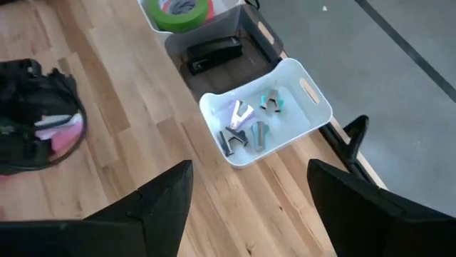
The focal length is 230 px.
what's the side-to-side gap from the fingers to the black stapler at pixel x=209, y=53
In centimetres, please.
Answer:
Left: 5.6cm.
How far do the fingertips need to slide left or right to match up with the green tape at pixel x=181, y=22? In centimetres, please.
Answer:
Left: 11.1cm.
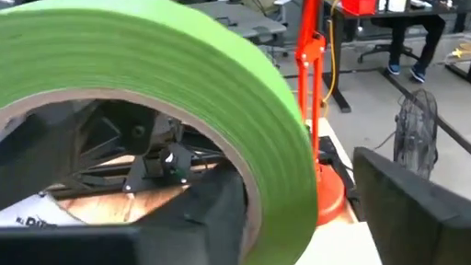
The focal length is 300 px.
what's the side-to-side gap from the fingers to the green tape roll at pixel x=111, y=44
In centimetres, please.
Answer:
Left: 4.8cm.
